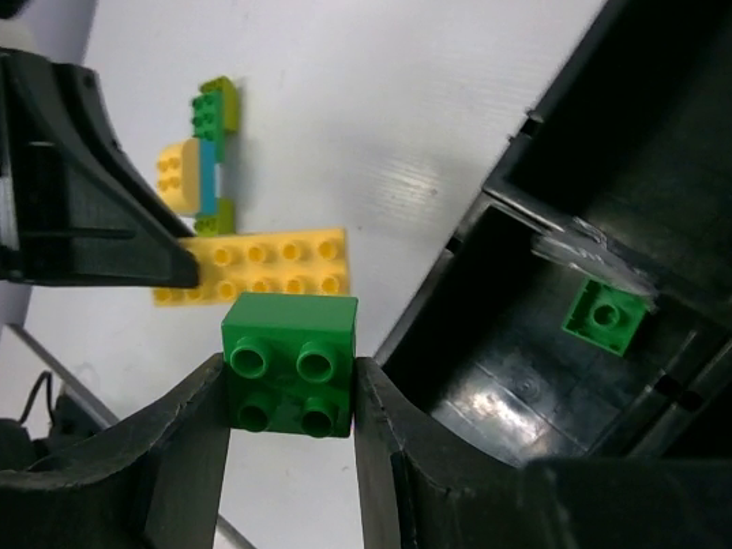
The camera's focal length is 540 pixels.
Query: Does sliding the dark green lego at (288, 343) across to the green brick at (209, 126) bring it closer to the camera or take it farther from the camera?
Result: farther
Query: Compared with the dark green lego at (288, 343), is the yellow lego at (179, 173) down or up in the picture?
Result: up
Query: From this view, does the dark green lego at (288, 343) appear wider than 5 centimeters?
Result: nope
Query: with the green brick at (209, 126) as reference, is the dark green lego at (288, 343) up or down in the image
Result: down
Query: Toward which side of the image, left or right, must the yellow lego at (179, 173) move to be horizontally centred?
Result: right
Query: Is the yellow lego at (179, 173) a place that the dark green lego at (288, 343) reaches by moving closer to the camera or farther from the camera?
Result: farther
